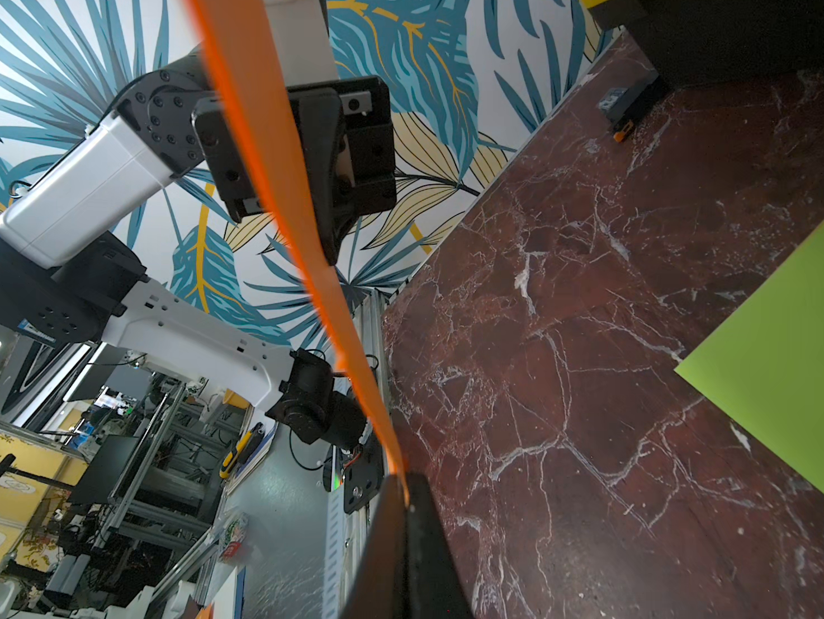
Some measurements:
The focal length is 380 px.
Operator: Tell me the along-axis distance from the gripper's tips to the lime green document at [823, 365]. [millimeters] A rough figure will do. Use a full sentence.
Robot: The along-axis distance from the fingertips to the lime green document at [823, 365] works out to 108 mm.
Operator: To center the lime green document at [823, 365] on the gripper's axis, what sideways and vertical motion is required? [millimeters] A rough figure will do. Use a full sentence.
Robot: Aligning the claw with the lime green document at [823, 365] in the end effector's frame takes 235 mm to the right and 47 mm down.
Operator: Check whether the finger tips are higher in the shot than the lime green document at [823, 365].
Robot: No.
